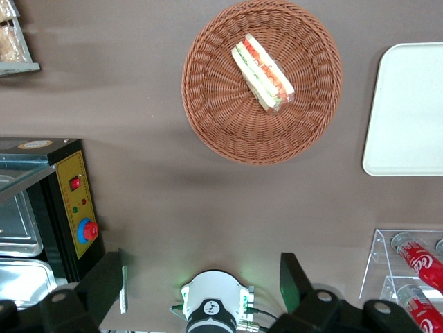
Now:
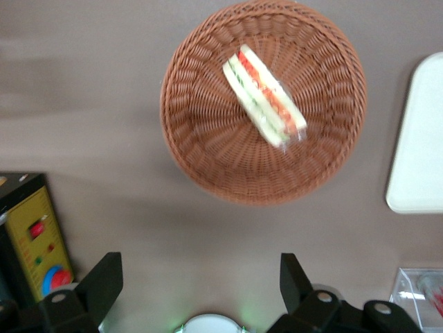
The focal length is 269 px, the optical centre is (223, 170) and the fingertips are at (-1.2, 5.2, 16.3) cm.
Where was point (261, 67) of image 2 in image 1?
[261, 50]
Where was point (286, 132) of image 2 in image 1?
[278, 97]
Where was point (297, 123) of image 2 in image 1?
[287, 90]
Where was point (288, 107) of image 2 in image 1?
[281, 78]
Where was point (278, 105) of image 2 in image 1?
[273, 77]
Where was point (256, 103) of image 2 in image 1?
[256, 76]
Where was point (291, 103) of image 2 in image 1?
[283, 75]
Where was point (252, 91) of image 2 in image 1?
[253, 68]
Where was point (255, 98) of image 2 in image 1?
[256, 73]
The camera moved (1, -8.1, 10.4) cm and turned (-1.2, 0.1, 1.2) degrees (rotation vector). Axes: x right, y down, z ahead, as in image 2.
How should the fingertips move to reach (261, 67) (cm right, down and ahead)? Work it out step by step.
Same point in image 1: (261, 50)
Lens distortion: small
Corrected for the turn = (261, 50) rotated by (1.2, -0.1, -1.2) degrees = (258, 42)
Parallax in y = 42 - 67 = -25 px
Pixels from centre = 42 - 170 = -128 px
Depth = (focal length * move down - pixels from centre * move ahead) / parallax = (269 * (-8.1) - (-128) * 10.4) / (-25) = (-2178.9 - (-1331.2)) / (-25) = -847.7 / (-25) = 33.9 cm
Right of the camera = (x - centre x) * depth / focal length = (261 - 223) * 33.9 / 269 = 4.8 cm
Down from the camera = (y - centre y) * depth / focal length = (67 - 170) * 33.9 / 269 = -13.0 cm
From the fingertips = (right, down, depth) - fingertips = (4.8, -13.0, 33.9) - (-1.2, 5.2, 16.3) = (6.0, -18.2, 17.6) cm
Would the fingertips close on that exact spot? no
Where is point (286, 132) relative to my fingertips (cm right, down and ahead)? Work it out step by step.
Same point in image 1: (278, 97)
Lens distortion: small
Corrected for the turn = (278, 97) rotated by (1.2, -0.1, -1.2) degrees = (276, 90)
Parallax in y = 90 - 132 = -42 px
Pixels from centre = 90 - 170 = -80 px
Depth = (focal length * move down - pixels from centre * move ahead) / parallax = (269 * (-8.1) - (-80) * 10.4) / (-42) = (-2178.9 - (-832)) / (-42) = -1346.9 / (-42) = 32.1 cm
Right of the camera = (x - centre x) * depth / focal length = (286 - 223) * 32.1 / 269 = 7.5 cm
Down from the camera = (y - centre y) * depth / focal length = (132 - 170) * 32.1 / 269 = -4.5 cm
From the fingertips = (right, down, depth) - fingertips = (7.5, -4.5, 32.1) - (-1.2, 5.2, 16.3) = (8.7, -9.7, 15.8) cm
Would the fingertips close on that exact spot? no
